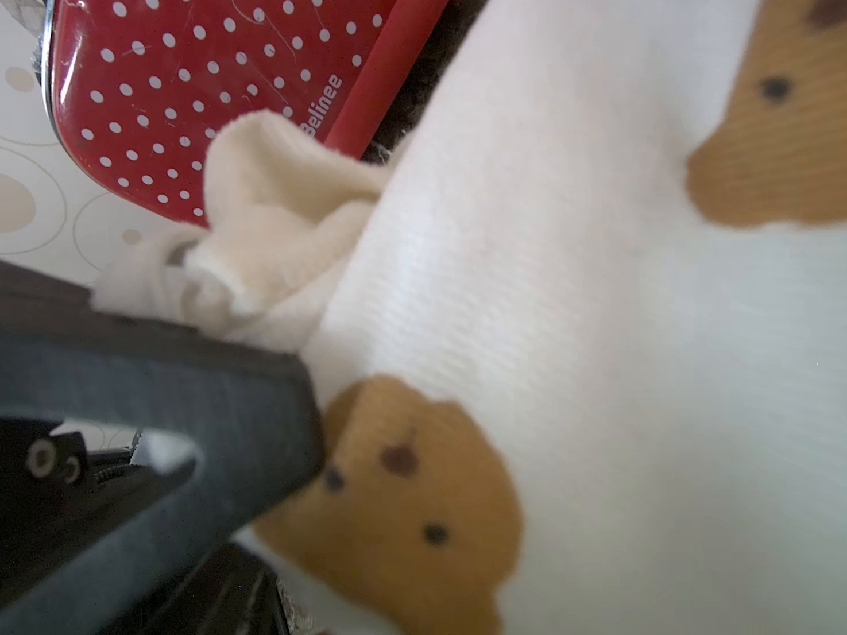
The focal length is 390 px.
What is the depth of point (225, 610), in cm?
6.2
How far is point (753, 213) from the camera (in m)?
0.050
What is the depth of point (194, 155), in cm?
25.3
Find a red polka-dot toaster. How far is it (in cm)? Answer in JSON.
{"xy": [192, 35], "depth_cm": 21.5}
